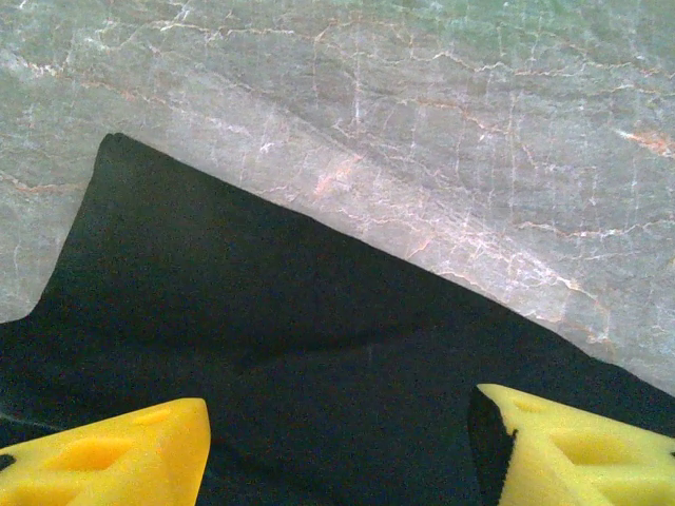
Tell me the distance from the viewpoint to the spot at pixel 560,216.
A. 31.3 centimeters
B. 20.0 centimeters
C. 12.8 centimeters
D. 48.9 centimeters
B. 20.0 centimeters
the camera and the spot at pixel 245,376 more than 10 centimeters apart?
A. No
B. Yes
B. Yes
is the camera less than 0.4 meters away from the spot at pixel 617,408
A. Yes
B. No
A. Yes
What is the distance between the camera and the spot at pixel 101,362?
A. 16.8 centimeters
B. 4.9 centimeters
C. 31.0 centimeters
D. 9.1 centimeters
A. 16.8 centimeters
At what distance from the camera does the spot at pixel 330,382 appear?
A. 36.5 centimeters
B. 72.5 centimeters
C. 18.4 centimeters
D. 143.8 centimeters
C. 18.4 centimeters
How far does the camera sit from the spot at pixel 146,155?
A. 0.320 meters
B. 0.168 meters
B. 0.168 meters
